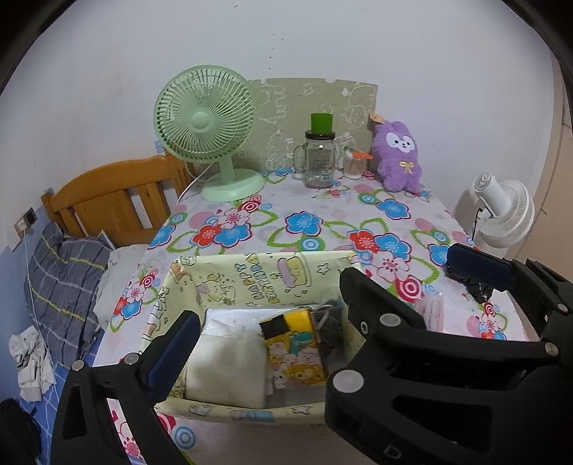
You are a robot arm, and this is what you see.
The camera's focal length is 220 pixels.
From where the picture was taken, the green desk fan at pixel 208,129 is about 355 millimeters away.
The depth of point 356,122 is 551 millimeters.
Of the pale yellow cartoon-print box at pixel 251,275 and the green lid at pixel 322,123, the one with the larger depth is the green lid.
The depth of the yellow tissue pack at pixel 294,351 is 186 millimeters.
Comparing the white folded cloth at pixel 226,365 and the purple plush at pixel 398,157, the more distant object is the purple plush.
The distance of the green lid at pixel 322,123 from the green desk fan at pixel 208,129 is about 255 millimeters.
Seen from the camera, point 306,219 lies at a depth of 438 millimeters.
